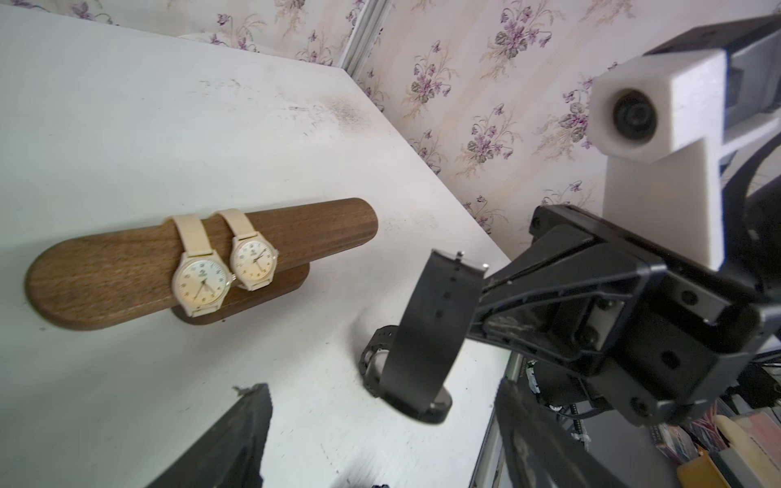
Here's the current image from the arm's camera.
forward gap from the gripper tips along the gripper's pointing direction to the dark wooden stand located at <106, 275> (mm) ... 66
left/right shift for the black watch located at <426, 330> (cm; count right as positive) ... +1.5
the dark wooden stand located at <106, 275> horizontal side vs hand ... left
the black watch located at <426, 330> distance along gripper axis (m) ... 0.013
